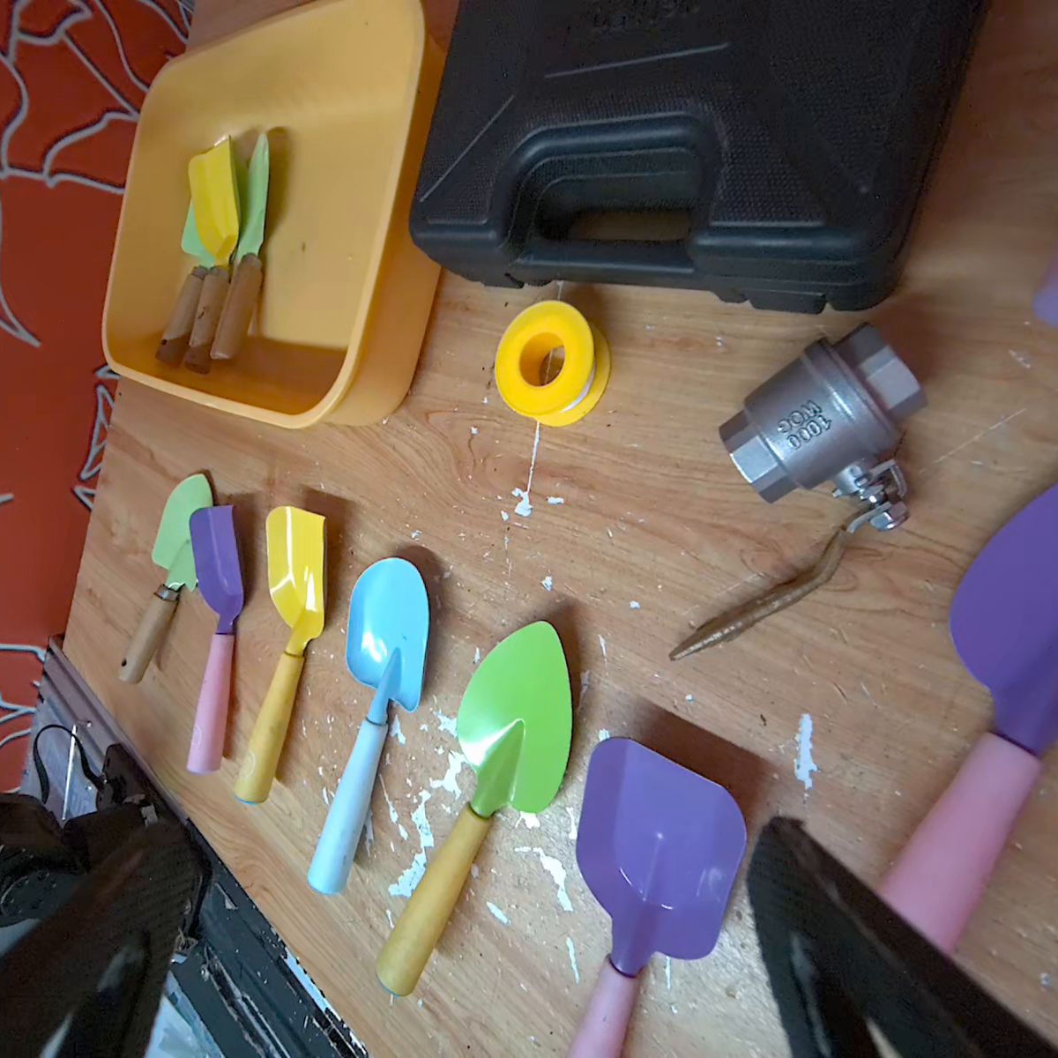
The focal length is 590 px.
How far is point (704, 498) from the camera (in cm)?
28.5
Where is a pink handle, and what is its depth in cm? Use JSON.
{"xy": [942, 868], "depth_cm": 20.3}
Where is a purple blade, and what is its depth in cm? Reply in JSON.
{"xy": [660, 831], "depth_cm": 27.6}
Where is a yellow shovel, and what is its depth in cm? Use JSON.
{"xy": [290, 526], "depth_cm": 44.0}
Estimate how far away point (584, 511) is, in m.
0.323
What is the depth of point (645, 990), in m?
0.283
